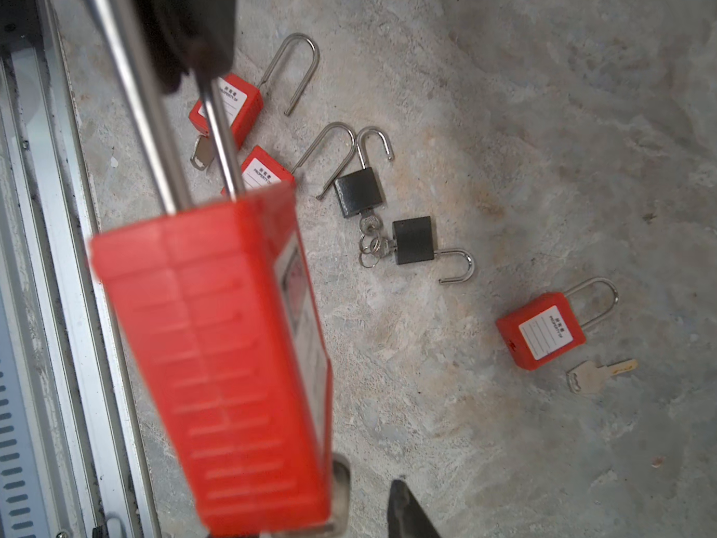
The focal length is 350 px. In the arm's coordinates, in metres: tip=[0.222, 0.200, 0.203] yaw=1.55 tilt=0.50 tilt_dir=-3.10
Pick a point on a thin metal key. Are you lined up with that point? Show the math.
Thin metal key: at (587, 378)
Where the gripper would land: (318, 376)
Gap right in the picture ≈ 0.210 m
Gap up in the picture ≈ 0.001 m
Picture right, in the arm's axes = (cos(yaw), sin(yaw)) = (cos(1.55), sin(1.55)) = (0.021, 1.000)
Picture up, in the arm's axes = (-sin(yaw), cos(yaw)) = (-1.000, 0.021)
Move = gap right · picture right + gap up · picture up = 0.210 · (0.021, 1.000) + 0.001 · (-1.000, 0.021) = (0.003, 0.210) m
New position = tip + move = (0.222, 0.200) + (0.003, 0.210) = (0.225, 0.410) m
Distance to move = √(0.003² + 0.210²) = 0.210 m
Lined up (within 0.02 m)? 0.210 ≥ 0.02, so no
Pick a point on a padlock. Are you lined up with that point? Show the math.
Padlock: at (542, 332)
Where the gripper would land: (318, 376)
Gap right in the picture ≈ 0.164 m
Gap up in the picture ≈ 0.034 m
Picture right, in the arm's axes = (cos(yaw), sin(yaw)) = (cos(1.55), sin(1.55)) = (0.021, 1.000)
Picture up, in the arm's axes = (-sin(yaw), cos(yaw)) = (-1.000, 0.021)
Move = gap right · picture right + gap up · picture up = 0.164 · (0.021, 1.000) + 0.034 · (-1.000, 0.021) = (-0.031, 0.165) m
New position = tip + move = (0.222, 0.200) + (-0.031, 0.165) = (0.191, 0.365) m
Distance to move = √((-0.031)² + 0.165²) = 0.168 m
Lined up (within 0.02 m)? 0.168 ≥ 0.02, so no
